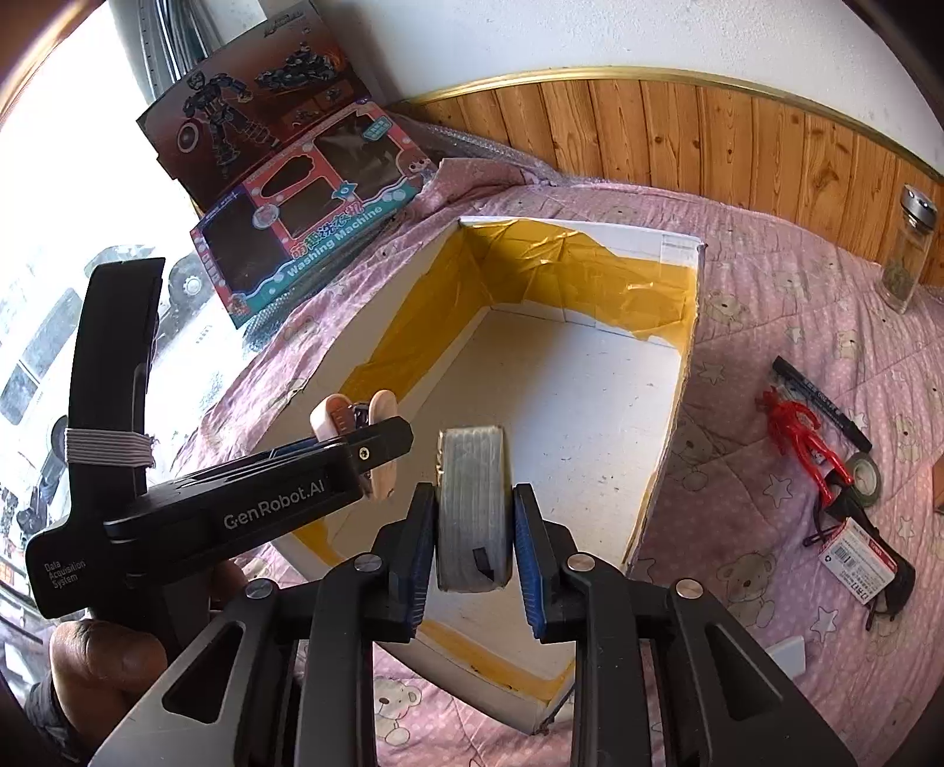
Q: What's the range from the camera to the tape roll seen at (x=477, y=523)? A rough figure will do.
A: 4 inches
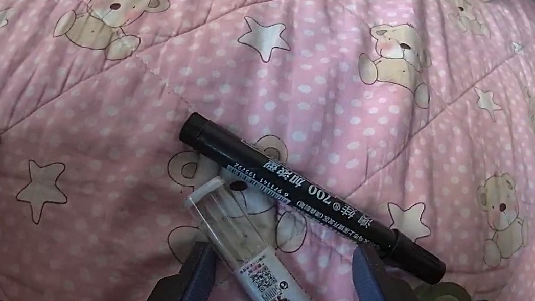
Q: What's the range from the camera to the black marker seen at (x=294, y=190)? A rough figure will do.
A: 5 inches
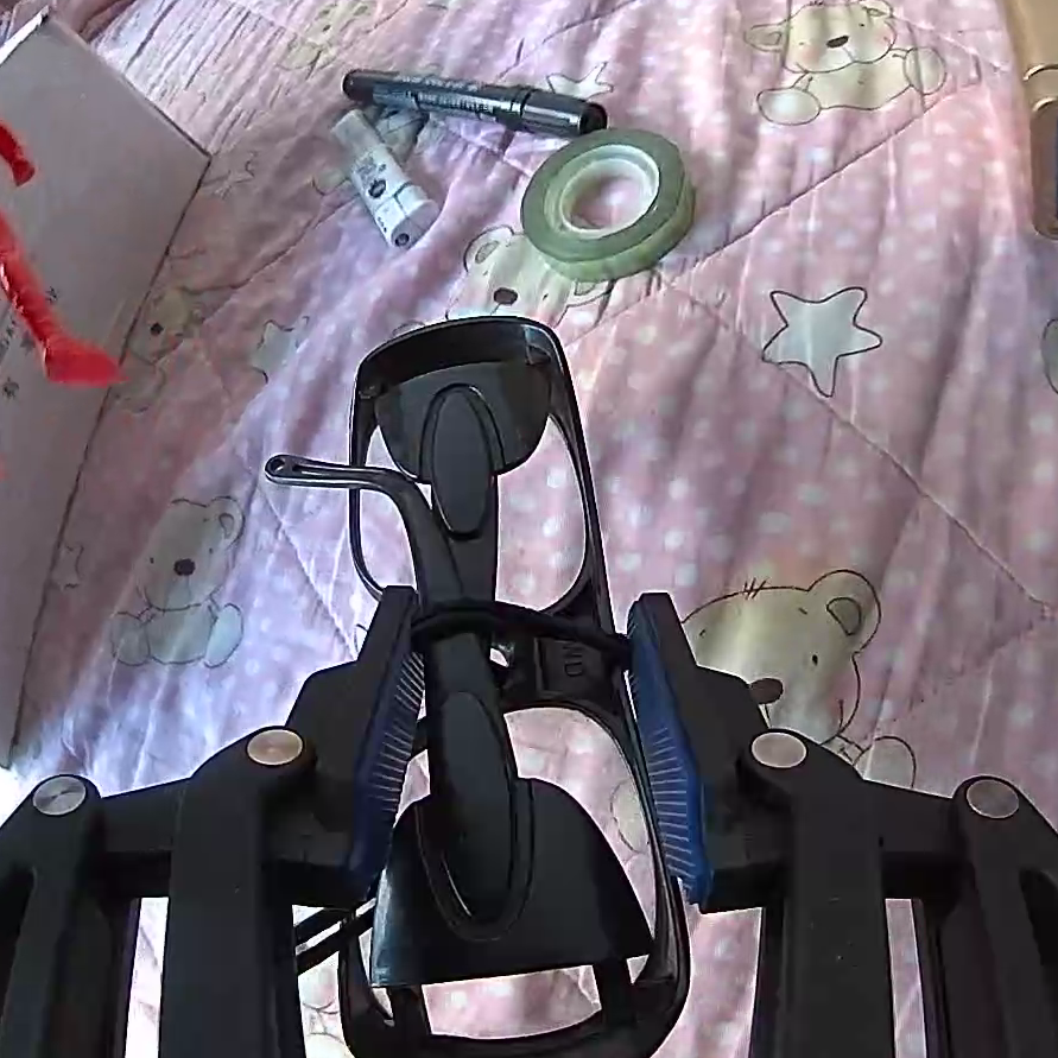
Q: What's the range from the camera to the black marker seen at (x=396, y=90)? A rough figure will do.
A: 10 inches
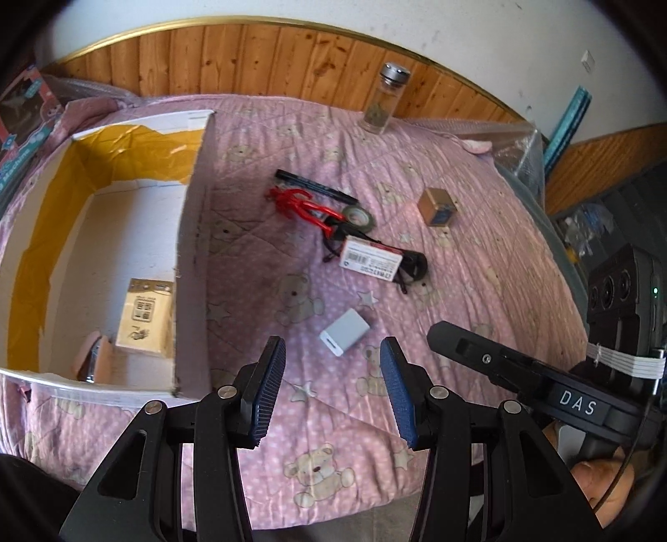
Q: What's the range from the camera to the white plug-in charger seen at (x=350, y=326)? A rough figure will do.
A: 10 inches
